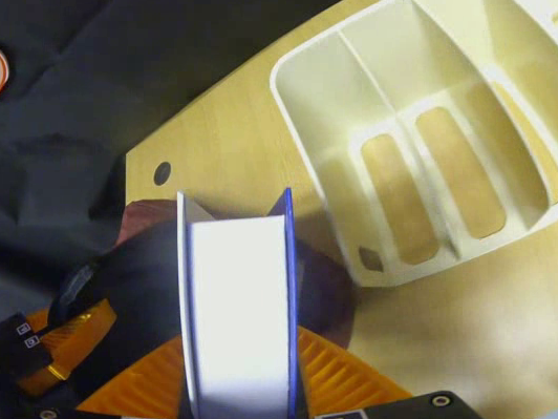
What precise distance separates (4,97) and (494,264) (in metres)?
0.802

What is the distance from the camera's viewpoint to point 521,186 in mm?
291

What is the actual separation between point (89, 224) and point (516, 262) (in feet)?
2.694

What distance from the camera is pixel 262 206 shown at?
514 millimetres

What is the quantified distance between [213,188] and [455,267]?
0.411m

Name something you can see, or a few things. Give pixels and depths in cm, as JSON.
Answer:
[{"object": "cream bookshelf", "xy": [479, 97], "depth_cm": 32.7}]

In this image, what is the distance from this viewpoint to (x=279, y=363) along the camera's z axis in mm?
104

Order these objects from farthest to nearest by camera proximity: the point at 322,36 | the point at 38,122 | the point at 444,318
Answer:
the point at 38,122 > the point at 444,318 > the point at 322,36

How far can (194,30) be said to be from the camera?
458mm

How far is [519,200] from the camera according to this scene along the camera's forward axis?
29.1 centimetres

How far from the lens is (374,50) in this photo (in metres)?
0.289

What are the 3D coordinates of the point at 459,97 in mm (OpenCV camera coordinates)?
(220, -144, 344)

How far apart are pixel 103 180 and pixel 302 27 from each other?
0.589 metres

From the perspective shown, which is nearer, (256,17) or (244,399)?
(244,399)

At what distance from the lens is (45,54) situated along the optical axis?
1.263ft

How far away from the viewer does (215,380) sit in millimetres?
101

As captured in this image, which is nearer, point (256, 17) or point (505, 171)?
point (505, 171)

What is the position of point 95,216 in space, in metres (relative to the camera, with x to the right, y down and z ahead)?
(-0.431, 0.025, 0.728)
